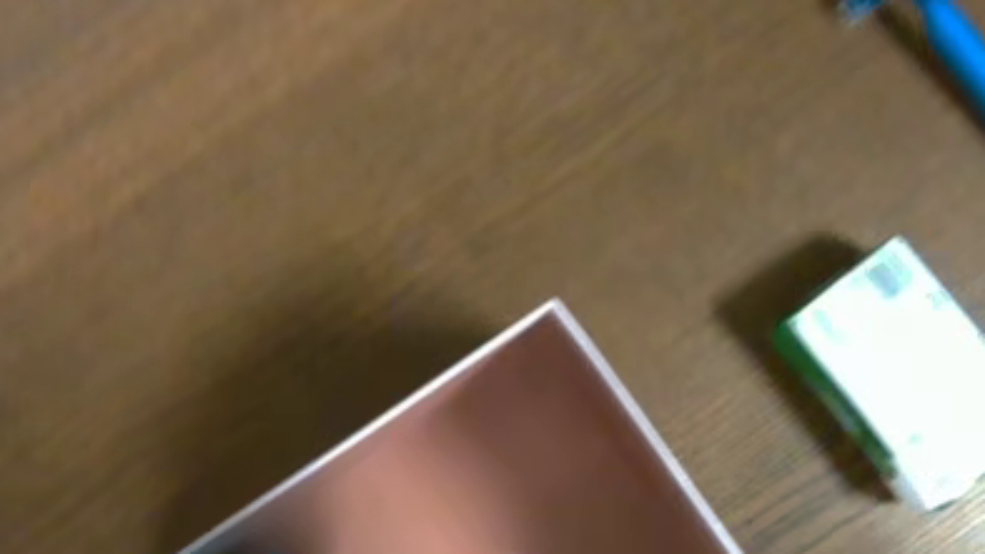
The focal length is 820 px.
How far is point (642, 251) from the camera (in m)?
0.323
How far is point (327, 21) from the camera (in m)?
0.332
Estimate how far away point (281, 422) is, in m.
0.316
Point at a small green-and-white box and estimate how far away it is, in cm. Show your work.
Pixel: (916, 382)
Edge pixels: (848, 430), (973, 325)
Size in the image = sqrt((973 - 848)^2 + (430 - 325)^2) = 163 px
True size ≈ 5.8 cm
Distance = focal length * true size / size in the image = 820 * 5.8 / 163 = 29.2 cm
